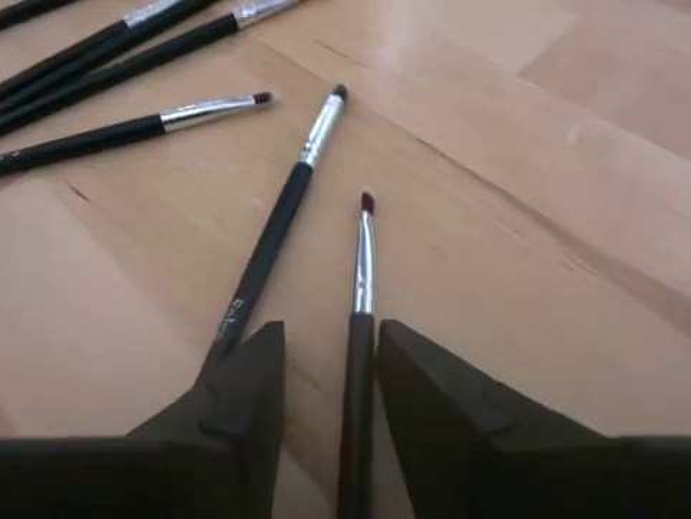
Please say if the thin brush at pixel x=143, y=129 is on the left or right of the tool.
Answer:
Hmm, left.
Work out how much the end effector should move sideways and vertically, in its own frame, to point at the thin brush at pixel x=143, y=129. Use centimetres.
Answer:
It's 5.2 cm to the left and 4.5 cm up in the gripper's frame.
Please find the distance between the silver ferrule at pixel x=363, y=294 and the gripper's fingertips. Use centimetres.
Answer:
Looks like 1.4 cm.
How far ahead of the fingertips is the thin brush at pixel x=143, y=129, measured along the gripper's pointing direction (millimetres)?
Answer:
Still 37 mm.
